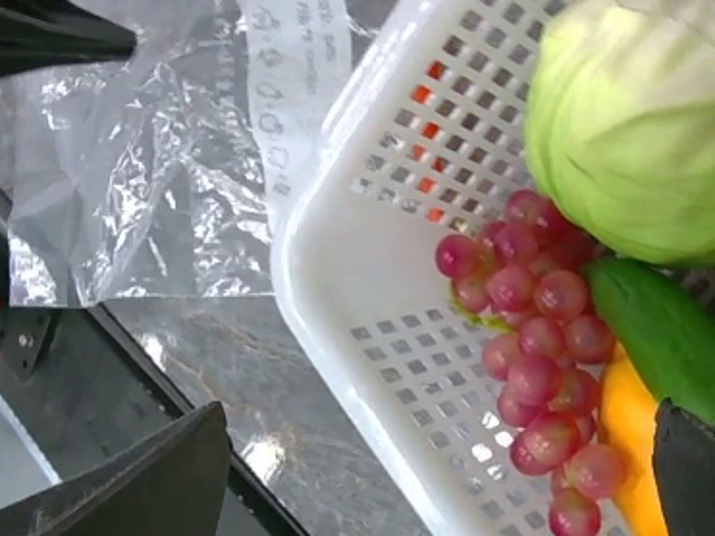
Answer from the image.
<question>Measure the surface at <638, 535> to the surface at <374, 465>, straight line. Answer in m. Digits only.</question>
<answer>0.179</answer>
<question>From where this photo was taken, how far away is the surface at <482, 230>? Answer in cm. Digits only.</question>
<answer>31.4</answer>
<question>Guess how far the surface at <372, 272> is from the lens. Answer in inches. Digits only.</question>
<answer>12.1</answer>
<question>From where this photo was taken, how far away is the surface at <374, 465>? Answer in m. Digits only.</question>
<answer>0.396</answer>
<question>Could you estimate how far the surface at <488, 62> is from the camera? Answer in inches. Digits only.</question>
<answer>11.0</answer>
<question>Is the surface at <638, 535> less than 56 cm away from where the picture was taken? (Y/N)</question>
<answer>Y</answer>
